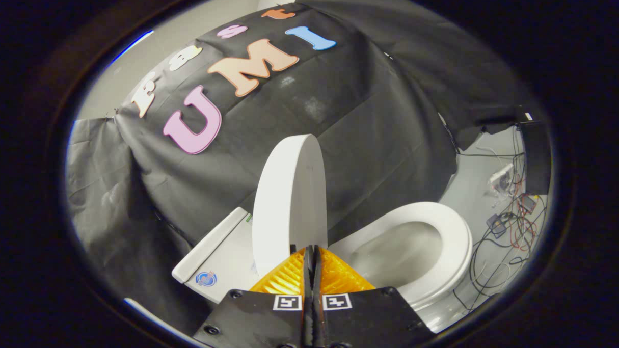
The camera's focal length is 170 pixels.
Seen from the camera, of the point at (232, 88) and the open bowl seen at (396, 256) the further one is the point at (232, 88).
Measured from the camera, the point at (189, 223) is 0.579 meters away.
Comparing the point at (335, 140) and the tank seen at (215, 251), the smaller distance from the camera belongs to the tank seen at (215, 251).
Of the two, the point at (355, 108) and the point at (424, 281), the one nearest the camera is the point at (424, 281).
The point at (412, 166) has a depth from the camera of 0.703 meters.
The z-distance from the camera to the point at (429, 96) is 0.713 meters.
